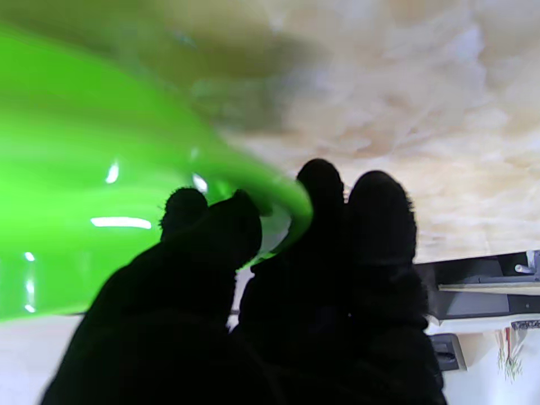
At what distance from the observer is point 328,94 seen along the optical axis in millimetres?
101

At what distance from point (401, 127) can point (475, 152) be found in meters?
0.042

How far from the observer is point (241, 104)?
0.107m

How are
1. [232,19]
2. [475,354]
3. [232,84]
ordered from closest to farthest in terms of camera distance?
[232,19] < [232,84] < [475,354]

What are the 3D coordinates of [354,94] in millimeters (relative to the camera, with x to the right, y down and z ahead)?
(27, -35, 100)

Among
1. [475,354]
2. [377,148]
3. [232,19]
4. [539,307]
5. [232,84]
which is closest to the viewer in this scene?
[232,19]

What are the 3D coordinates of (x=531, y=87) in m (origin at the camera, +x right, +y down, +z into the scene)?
(0.079, -0.035, 0.095)

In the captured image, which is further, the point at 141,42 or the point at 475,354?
the point at 475,354

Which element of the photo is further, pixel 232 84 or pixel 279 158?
pixel 279 158

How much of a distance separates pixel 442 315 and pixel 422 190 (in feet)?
4.699

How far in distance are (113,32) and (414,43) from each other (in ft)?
0.257

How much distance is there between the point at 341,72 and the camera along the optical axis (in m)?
0.091

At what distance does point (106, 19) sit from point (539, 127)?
0.147 metres

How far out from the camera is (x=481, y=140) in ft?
0.409

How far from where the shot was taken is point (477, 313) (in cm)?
139.5

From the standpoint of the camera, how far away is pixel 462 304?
139.1cm

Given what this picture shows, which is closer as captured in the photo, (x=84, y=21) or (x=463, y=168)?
(x=84, y=21)

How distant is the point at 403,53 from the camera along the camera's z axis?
0.084 metres

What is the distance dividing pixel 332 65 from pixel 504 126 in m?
0.074

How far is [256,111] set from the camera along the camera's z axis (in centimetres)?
11.1

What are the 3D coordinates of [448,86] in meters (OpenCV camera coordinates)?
(0.054, -0.035, 0.095)

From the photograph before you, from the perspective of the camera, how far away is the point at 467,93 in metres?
0.098

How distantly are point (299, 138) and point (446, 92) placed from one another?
0.053 meters
